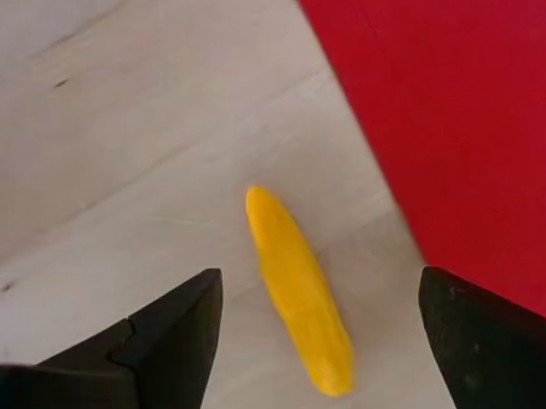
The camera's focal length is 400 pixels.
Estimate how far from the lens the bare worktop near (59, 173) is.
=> 108 mm.
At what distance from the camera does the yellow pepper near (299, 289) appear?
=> 108 mm.
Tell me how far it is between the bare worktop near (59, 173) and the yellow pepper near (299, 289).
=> 71 mm.
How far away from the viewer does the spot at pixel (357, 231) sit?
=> 110 mm.
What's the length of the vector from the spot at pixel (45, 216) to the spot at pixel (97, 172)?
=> 19 mm.
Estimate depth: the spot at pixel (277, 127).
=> 108 mm.
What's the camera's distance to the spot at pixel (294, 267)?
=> 108 mm.
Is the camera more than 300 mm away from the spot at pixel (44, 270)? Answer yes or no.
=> No.
